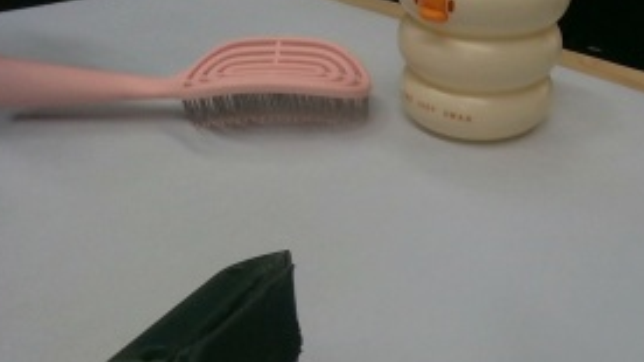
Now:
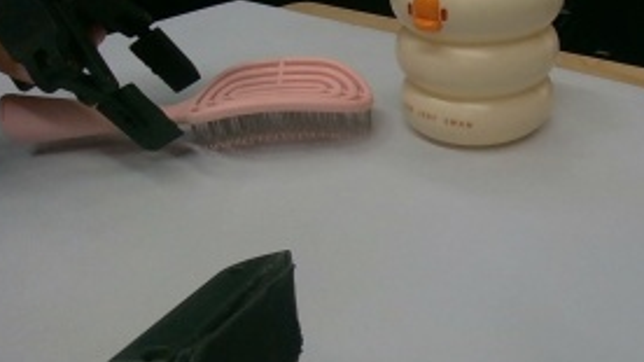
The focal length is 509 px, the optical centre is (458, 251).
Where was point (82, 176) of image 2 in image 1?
[66, 146]
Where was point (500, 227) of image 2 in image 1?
[495, 225]
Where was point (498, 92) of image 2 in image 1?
[499, 88]
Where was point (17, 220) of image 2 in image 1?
out of view
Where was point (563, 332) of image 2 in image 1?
[555, 335]
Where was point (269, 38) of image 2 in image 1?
[264, 14]
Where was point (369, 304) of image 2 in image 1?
[363, 297]
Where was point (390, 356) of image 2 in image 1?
[383, 350]
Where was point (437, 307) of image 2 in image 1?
[431, 303]
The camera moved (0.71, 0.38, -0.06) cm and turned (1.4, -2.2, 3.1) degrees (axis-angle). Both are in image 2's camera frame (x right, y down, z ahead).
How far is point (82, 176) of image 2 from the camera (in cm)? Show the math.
Same point in image 1: (66, 146)
Lens distortion: small
With the camera's turn undone = (66, 146) rotated by (-1.4, 2.2, -3.1) degrees = (93, 182)
Disparity in x = 93 − 82 = 11 px
Pixels from centre = 93 − 458 = -365 px
Depth = (focal length × move right − pixels from centre × move ahead) / disparity = (509 × 0.71 − (-365) × (-0.06)) / 11 = (361.39 − 21.9) / 11 = 339.49 / 11 = 30.9 cm
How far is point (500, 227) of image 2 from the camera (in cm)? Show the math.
Same point in image 1: (495, 225)
Lens distortion: small
With the camera's turn undone = (495, 225) rotated by (-1.4, 2.2, -3.1) degrees = (514, 235)
Disparity in x = 514 − 500 = 14 px
Pixels from centre = 514 − 458 = 56 px
Depth = (focal length × move right − pixels from centre × move ahead) / disparity = (509 × 0.71 − 56 × (-0.06)) / 14 = (361.39 − (-3.36)) / 14 = 364.75 / 14 = 26.1 cm
